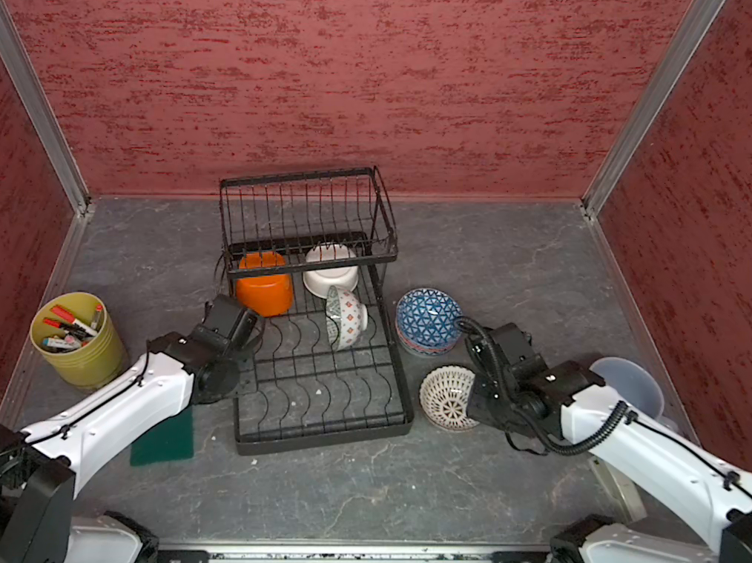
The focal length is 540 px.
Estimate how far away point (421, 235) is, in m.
1.18
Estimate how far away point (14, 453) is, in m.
0.46
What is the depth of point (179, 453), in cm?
86.2
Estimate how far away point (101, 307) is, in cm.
86.6
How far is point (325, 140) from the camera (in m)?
1.14
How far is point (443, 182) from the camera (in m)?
1.24
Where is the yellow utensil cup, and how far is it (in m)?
(75, 330), 0.902 m
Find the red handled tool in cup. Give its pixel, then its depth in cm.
(73, 332), 90.6 cm
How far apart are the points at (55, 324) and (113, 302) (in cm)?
18.6
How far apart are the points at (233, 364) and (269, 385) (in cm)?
17.5
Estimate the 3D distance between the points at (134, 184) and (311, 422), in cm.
69.7
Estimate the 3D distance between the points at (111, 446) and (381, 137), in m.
0.83
